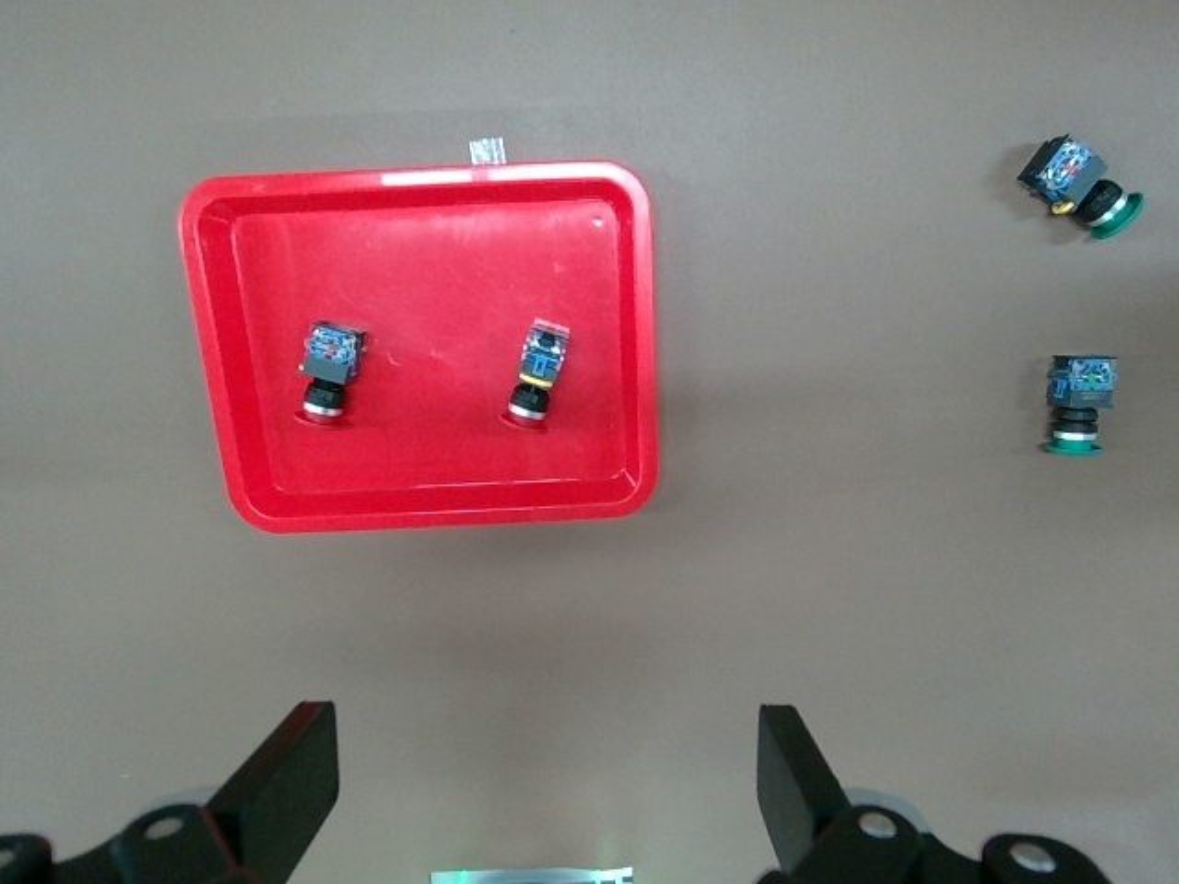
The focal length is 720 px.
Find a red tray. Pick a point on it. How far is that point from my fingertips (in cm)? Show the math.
Where the fingertips would meet: at (550, 719), depth ≈ 16.4 cm
Red tray: at (424, 277), depth ≈ 53.4 cm
Ahead = object depth - fingertip depth = 53.4 - 16.4 = 37.0 cm
Right of the fingertips ≈ -11.7 cm
Down from the fingertips ≈ -19.2 cm
Distance = √(ahead² + right² + down²) = √(37.0² + (-11.7)² + (-19.2)²) = 43.3 cm
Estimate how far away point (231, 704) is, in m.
0.625
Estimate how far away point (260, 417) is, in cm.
55.8
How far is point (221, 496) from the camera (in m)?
0.575
